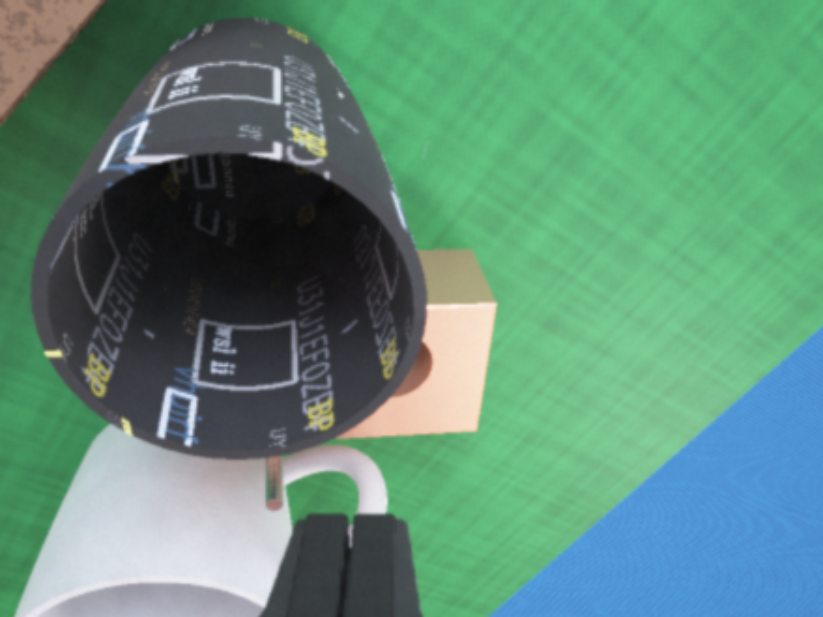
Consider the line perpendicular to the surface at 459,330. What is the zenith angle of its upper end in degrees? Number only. 0
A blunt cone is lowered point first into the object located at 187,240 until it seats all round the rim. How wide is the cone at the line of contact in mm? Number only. 68
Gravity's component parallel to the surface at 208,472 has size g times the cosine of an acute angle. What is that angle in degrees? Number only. 5
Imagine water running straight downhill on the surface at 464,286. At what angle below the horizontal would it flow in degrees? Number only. 90
